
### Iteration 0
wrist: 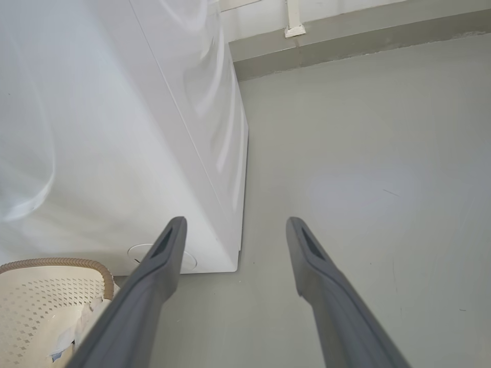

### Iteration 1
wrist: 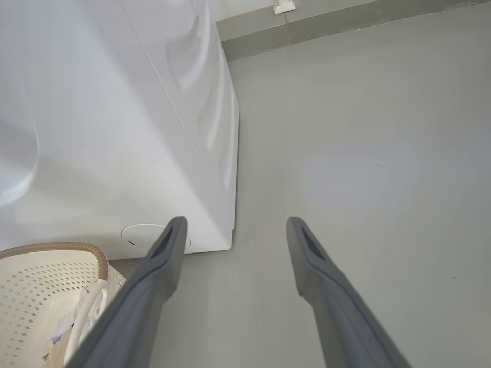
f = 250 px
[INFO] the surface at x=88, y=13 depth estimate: 15.4 centimetres
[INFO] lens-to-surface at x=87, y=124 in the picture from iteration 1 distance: 21.5 centimetres
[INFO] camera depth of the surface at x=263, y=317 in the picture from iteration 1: 36.4 centimetres
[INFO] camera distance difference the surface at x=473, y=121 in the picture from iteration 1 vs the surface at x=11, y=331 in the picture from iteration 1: 7.4 centimetres
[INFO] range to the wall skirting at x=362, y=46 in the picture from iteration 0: 79.9 centimetres
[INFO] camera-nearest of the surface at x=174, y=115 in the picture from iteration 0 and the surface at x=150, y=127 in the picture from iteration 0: The surface at x=150, y=127 in the picture from iteration 0
